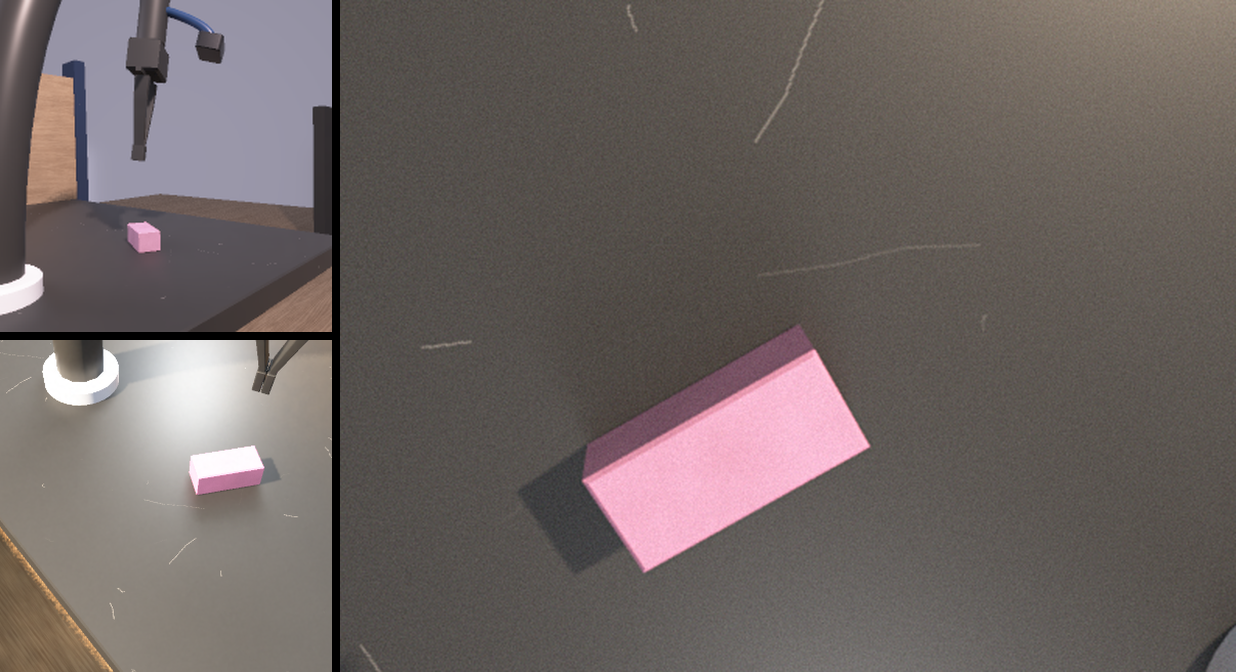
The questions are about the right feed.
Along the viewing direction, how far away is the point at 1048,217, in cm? 28.8cm
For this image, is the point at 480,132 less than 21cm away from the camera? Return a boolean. False
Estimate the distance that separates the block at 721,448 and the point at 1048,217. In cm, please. 11.2cm
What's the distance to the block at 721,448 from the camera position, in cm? 26.2cm
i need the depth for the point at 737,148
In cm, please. 27.2cm
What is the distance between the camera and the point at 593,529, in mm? 294mm
